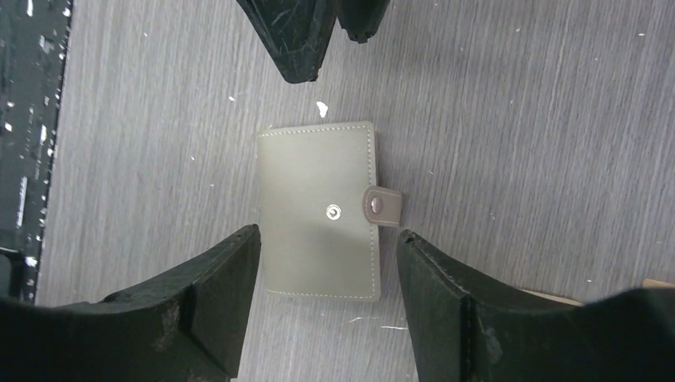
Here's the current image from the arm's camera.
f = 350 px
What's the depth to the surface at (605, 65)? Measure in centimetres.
21
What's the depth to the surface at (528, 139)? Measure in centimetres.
21
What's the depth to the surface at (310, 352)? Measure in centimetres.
24
